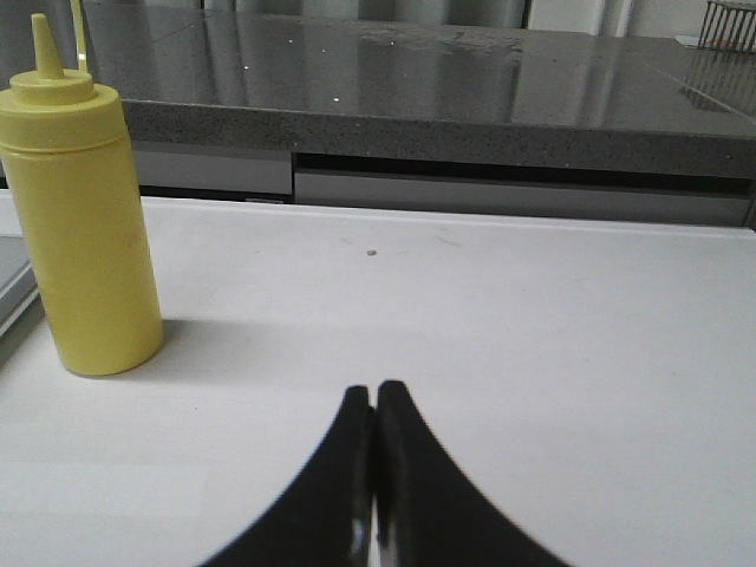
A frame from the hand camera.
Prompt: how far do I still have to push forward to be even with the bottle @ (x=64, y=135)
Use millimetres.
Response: 189 mm.

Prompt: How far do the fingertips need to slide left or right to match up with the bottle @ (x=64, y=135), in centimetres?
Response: Left: 15.4 cm.

